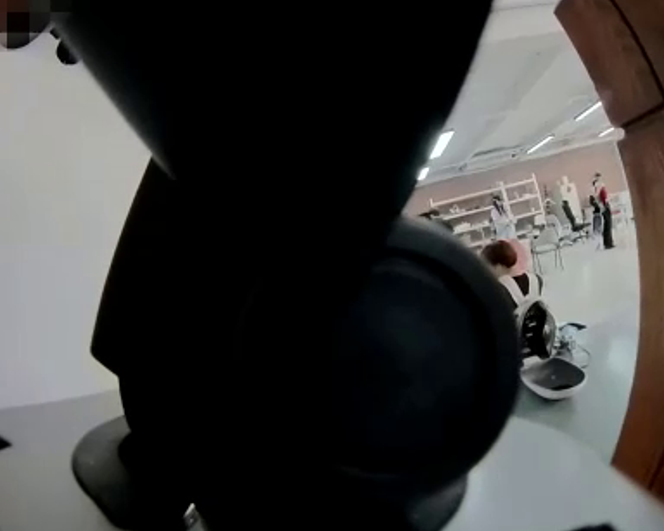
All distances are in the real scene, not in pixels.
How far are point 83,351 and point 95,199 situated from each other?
22.05 inches

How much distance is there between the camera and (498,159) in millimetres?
6168

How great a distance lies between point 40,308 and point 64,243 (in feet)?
0.770

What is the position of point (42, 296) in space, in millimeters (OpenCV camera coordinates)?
(-846, 116, 489)

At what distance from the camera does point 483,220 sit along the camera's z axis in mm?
6614

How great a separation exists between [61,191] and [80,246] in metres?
0.211

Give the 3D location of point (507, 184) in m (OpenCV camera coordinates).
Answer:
(4.783, -2.058, 6.443)

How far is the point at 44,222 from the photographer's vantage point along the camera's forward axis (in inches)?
20.15

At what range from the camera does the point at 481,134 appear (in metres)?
4.332

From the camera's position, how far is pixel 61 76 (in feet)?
1.728

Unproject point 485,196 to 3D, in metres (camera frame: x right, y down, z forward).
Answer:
(4.137, -1.754, 6.610)

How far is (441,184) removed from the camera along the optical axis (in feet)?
22.803

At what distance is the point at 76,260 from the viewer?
619mm

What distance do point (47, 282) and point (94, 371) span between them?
33.2 centimetres

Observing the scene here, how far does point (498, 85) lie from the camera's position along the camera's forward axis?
2743 mm

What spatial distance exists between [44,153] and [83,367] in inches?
29.63

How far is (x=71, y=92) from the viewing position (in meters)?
0.583
